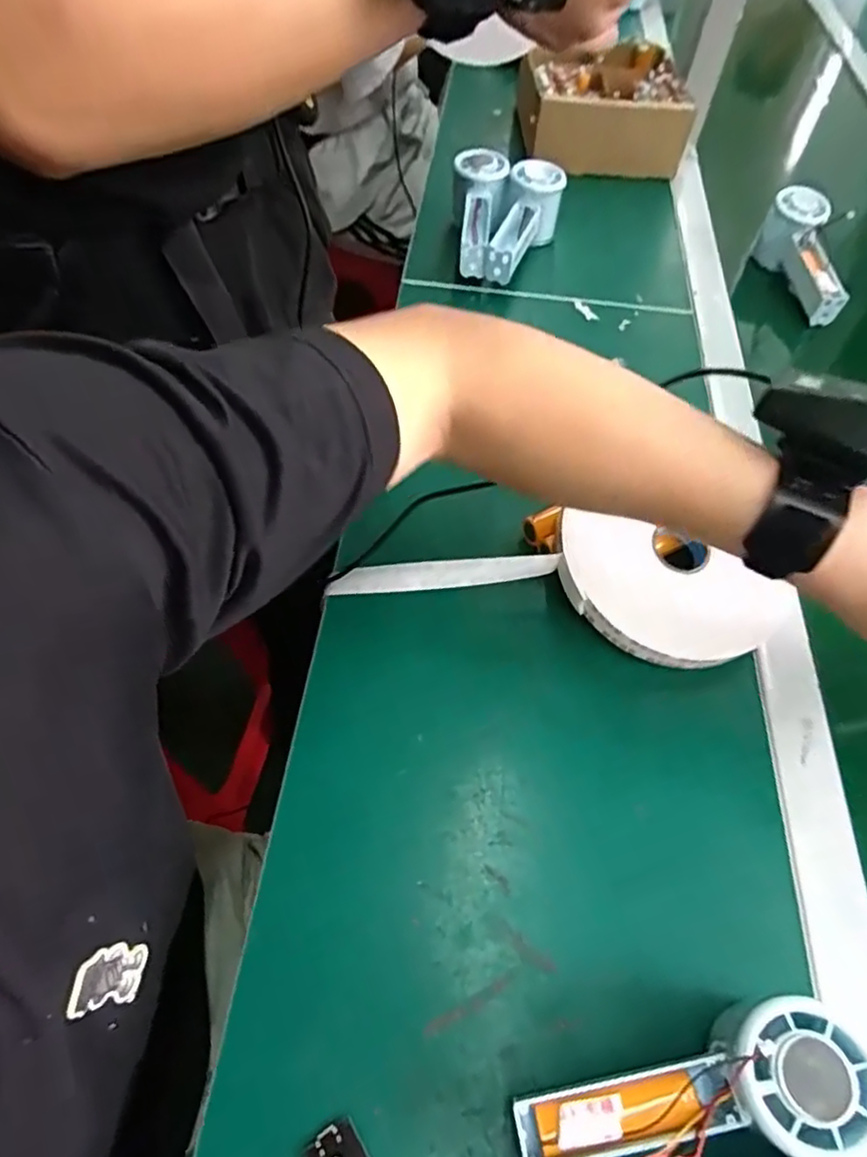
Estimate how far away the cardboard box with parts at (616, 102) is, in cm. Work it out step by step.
Opposite edges: (516, 111), (695, 111)
Real size ≈ 22.0 cm
Size in the image = 695 - 516 = 179 px
Focal length ≈ 610 px
Depth = focal length * real size / size in the image = 610 * 22.0 / 179 = 75.0 cm
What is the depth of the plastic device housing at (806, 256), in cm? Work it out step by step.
Opposite edges: (789, 185), (816, 327)
Real size ≈ 15.3 cm
Size in the image = sqrt((816 - 789)^2 + (327 - 185)^2) = 145 px
Depth = focal length * real size / size in the image = 610 * 15.3 / 145 = 64.4 cm
